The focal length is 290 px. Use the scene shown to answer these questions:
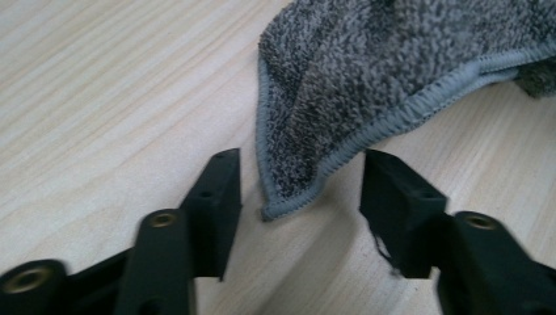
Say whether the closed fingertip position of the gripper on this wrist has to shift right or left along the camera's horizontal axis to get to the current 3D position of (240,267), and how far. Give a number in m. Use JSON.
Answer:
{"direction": "left", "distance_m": 0.024}

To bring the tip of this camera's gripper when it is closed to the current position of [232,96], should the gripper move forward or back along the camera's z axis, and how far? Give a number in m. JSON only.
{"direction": "forward", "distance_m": 0.020}

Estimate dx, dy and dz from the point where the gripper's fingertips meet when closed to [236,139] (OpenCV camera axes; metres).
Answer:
(-0.028, -0.015, 0.012)

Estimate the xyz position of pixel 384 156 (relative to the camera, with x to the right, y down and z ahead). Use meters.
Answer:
(0.034, 0.000, 0.090)

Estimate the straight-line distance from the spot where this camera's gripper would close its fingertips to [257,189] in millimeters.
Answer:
19

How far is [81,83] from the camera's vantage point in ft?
0.433

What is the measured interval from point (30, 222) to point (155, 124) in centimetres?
5.9

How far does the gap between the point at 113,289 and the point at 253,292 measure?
0.175 feet

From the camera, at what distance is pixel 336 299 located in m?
0.103

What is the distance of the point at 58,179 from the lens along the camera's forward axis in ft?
0.375

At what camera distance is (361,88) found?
0.094 m

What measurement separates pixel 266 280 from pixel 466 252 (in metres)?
0.068

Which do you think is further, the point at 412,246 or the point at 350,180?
the point at 350,180

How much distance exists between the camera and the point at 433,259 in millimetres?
73

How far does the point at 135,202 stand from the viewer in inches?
4.43

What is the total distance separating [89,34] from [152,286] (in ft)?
0.480

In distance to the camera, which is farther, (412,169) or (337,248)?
(337,248)

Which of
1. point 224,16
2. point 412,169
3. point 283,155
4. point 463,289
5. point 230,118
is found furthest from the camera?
point 224,16

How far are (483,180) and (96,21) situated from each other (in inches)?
8.00

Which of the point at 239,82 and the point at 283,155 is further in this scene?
the point at 239,82

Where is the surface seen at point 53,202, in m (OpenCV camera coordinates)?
(-0.088, 0.018, 0.111)

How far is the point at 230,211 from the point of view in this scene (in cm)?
8.1

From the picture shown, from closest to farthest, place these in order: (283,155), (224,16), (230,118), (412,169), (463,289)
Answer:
(463,289)
(412,169)
(283,155)
(230,118)
(224,16)

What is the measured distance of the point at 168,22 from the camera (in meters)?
0.149

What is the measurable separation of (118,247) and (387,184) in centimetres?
9.8

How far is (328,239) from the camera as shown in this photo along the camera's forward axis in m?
0.112

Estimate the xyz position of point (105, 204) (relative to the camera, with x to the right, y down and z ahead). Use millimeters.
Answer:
(-68, 18, 112)
